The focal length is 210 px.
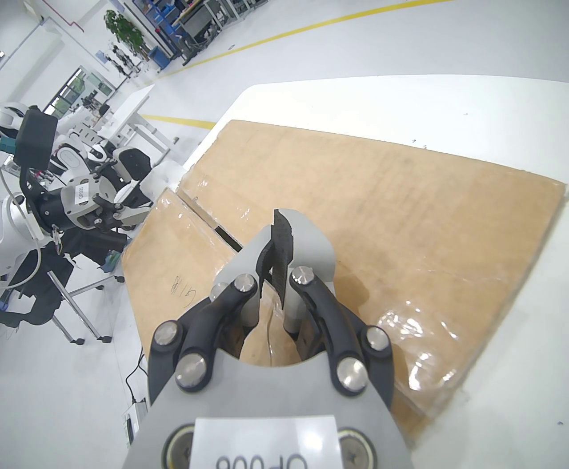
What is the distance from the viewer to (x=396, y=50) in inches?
49.84

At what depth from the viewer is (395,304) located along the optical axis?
0.10 m

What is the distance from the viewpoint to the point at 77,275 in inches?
87.88

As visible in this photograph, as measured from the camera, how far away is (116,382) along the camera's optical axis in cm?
125.6

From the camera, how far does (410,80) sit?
0.36m

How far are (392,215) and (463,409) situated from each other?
20.4 centimetres

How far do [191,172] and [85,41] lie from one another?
8.01m

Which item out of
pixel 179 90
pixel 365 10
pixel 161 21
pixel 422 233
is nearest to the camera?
pixel 422 233

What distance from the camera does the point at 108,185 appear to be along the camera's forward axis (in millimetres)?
312

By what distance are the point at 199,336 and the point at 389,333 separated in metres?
0.08

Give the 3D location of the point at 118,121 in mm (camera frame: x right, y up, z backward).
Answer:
(-1317, 897, -1734)

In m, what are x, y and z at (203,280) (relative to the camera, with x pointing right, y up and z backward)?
(-0.056, -0.041, -0.167)

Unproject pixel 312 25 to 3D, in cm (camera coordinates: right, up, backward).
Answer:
(38.5, 207.5, -205.3)

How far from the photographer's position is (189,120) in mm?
2647

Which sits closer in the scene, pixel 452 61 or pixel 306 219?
pixel 306 219

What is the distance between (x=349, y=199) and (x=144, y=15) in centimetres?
687.5

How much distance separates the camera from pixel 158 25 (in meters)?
4.33

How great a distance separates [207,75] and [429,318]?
157.20 inches

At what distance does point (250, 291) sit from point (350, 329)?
38 millimetres

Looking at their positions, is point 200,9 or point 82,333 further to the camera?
point 200,9

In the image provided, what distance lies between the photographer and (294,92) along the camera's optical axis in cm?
54.3

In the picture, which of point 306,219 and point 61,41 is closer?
point 306,219

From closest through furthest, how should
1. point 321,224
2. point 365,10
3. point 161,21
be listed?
1. point 321,224
2. point 365,10
3. point 161,21
